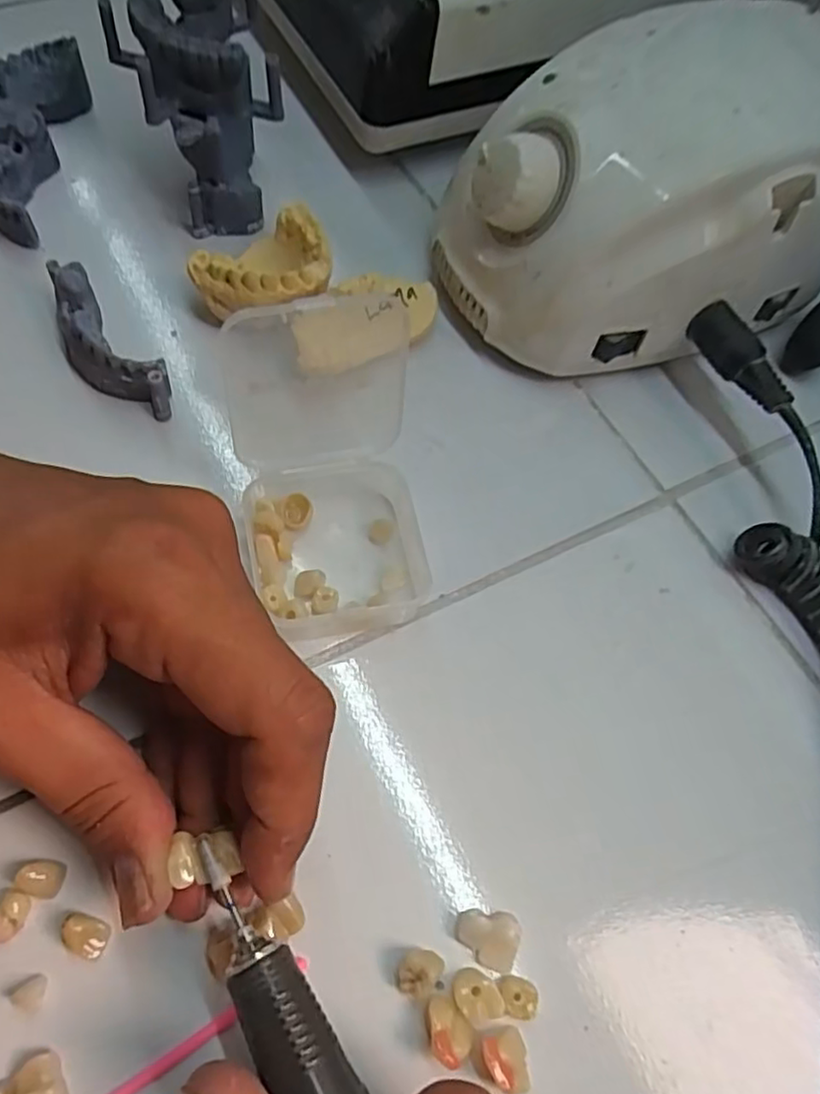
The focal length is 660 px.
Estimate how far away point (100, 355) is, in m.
0.24
